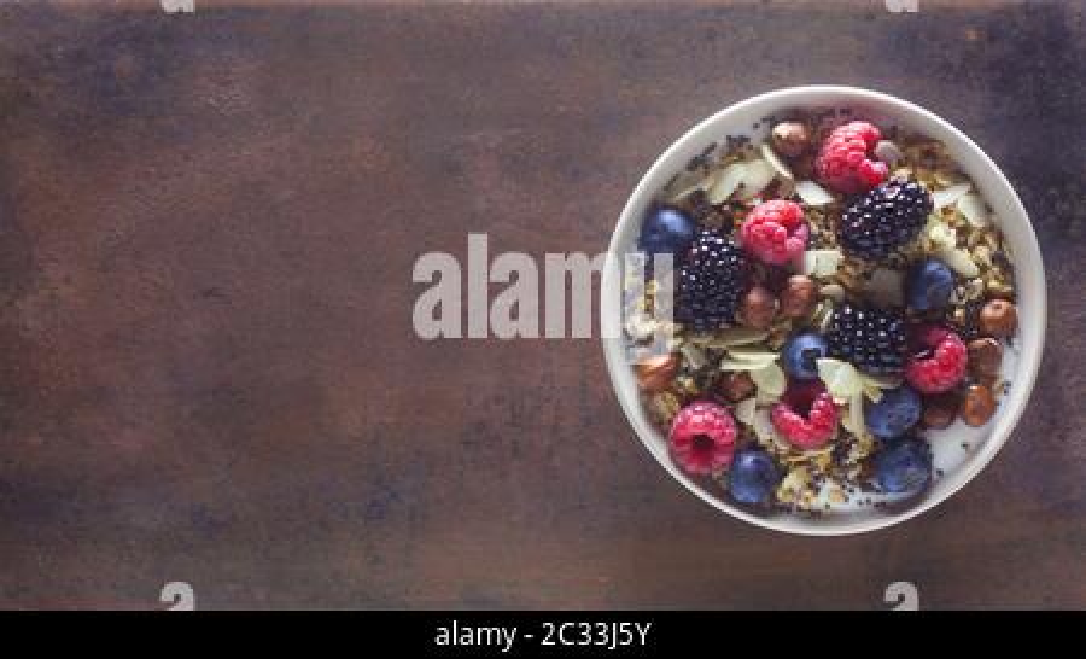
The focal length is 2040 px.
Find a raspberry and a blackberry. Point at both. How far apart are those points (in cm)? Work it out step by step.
Raspberry: pixel (850, 158), depth ≈ 58.5 cm
Blackberry: pixel (710, 283), depth ≈ 58.4 cm
Offset in the image plane ≈ 5.4 cm
Depth offset = 58.5 - 58.4 = 0.1 cm
Total distance = √(offset in the image plane² + depth offset²) = √(5.4² + 0.1²) = 5.4 cm
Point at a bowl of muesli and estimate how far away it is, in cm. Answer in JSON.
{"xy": [824, 310], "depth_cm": 59.0}
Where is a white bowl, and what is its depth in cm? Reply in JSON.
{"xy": [939, 440], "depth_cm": 60.4}
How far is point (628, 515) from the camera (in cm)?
64.7
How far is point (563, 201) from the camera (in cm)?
64.3
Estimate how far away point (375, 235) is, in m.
0.648
